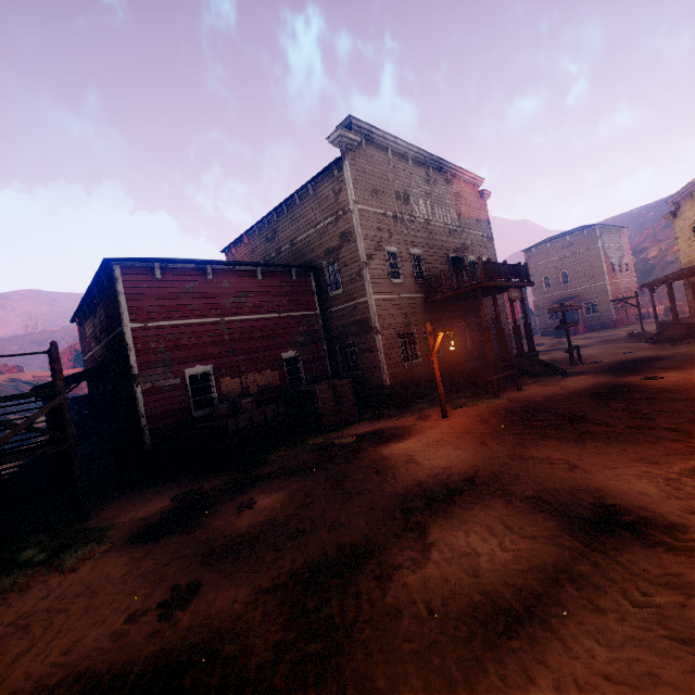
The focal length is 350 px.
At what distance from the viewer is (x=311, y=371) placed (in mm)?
15781

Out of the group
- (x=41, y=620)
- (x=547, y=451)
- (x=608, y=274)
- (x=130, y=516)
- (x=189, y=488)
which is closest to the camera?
(x=41, y=620)

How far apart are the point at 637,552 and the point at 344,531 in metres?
3.94

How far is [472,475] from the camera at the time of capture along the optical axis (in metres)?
7.10

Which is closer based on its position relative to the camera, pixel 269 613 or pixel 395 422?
pixel 269 613

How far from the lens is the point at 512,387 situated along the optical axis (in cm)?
1556

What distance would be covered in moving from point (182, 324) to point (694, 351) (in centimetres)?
2219

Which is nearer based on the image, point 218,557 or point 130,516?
point 218,557

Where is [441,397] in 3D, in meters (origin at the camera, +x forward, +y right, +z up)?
(12.20, 3.30, -1.77)

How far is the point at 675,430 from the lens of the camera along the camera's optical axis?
24.5 feet

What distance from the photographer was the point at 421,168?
62.8 feet

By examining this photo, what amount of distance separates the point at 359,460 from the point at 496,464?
3465 mm

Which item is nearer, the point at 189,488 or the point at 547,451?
the point at 547,451

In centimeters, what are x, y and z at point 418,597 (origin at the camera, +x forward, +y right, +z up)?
(400, 82, -288)

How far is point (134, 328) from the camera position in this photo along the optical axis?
11.2 metres

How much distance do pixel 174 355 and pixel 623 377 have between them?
16.7 meters

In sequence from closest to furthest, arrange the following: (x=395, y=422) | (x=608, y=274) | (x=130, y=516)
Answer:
(x=130, y=516), (x=395, y=422), (x=608, y=274)

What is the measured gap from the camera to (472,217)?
22.8m

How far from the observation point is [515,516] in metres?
5.32

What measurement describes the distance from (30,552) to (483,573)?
8.29 metres

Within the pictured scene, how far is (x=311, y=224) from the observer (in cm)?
1697

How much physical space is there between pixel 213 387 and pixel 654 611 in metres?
12.2

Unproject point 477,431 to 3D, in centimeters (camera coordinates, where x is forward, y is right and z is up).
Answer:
(998, 373, -242)
